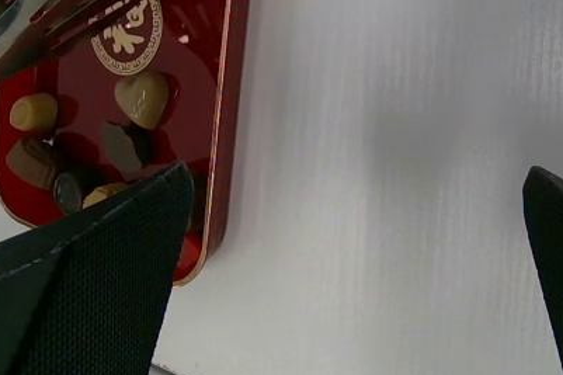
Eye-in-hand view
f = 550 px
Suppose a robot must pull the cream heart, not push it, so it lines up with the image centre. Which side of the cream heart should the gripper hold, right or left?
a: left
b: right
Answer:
b: right
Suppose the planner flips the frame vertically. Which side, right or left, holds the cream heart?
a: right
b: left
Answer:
b: left
